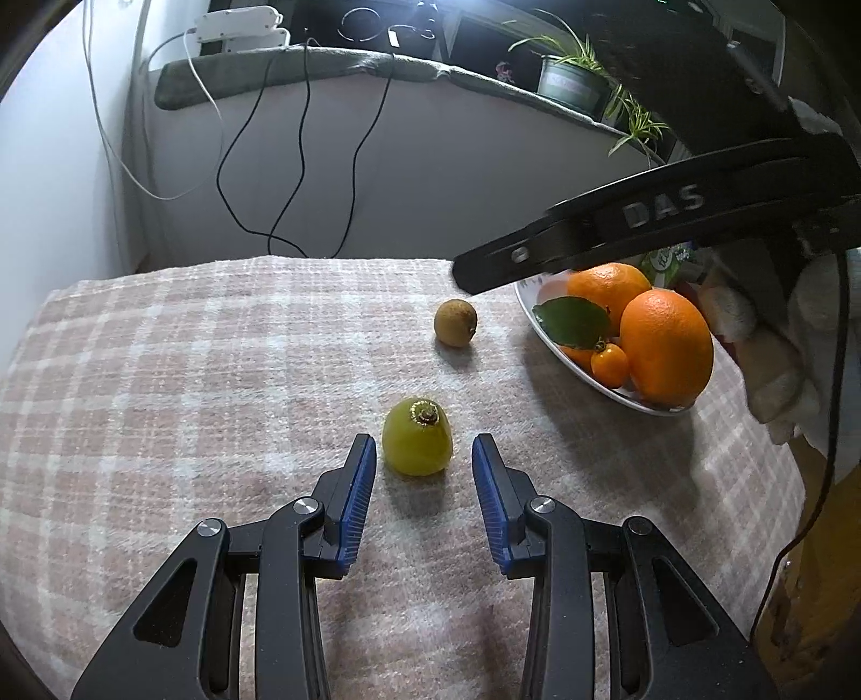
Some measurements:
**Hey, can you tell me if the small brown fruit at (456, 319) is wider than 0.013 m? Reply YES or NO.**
YES

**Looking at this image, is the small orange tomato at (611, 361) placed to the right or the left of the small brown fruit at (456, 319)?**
right

